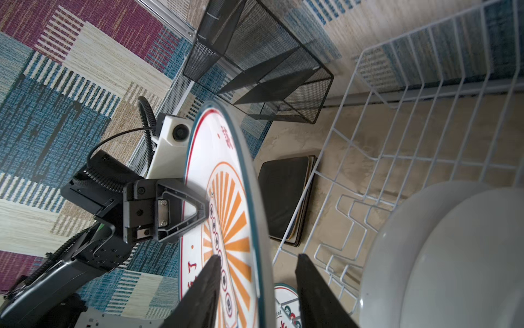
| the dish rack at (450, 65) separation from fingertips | 435 mm. |
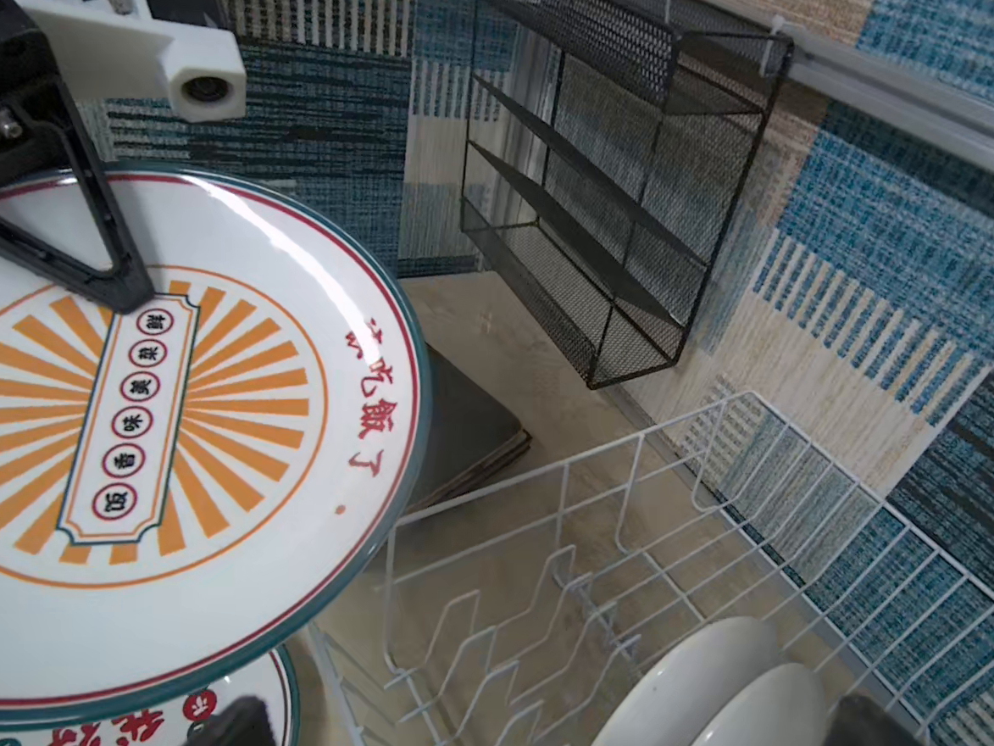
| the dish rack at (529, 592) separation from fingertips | 397 mm. |
